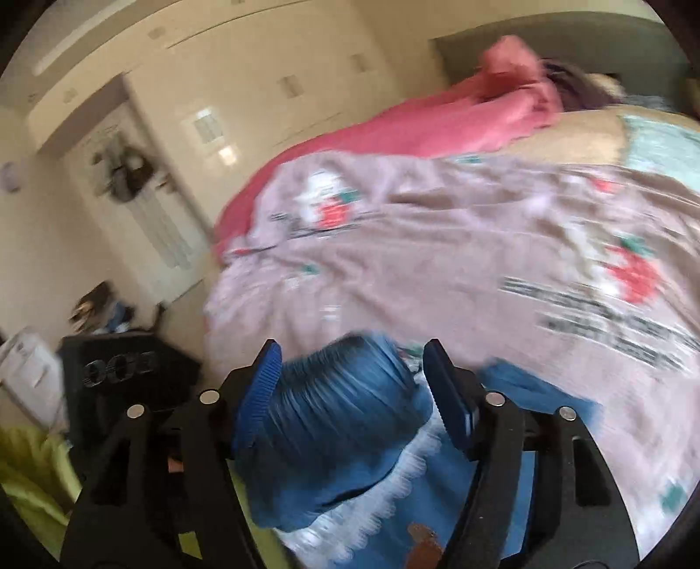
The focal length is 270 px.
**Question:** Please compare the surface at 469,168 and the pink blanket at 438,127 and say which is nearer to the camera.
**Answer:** surface at 469,168

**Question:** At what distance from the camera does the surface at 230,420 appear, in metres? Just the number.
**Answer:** 0.07

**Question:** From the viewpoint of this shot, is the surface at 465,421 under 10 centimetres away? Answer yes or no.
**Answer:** yes

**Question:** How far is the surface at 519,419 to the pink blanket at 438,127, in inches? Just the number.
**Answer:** 31

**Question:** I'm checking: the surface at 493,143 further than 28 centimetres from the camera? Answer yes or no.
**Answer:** yes

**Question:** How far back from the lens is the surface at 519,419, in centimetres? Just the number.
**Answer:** 6

